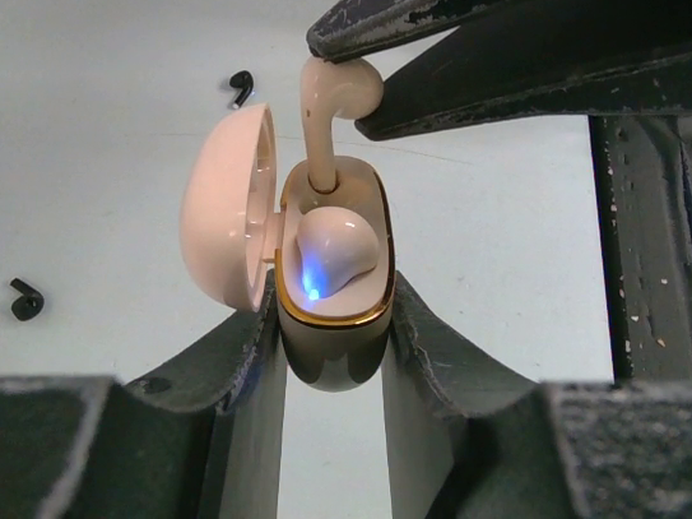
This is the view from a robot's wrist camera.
To fit around the cream earbud at (x=335, y=235), the fingers should spread 0.6 inches.
The estimated depth of the charging case at (x=238, y=235) from the camera is 3.5 inches.
The cream earbud at (x=335, y=235) has a depth from the camera of 3.9 inches.
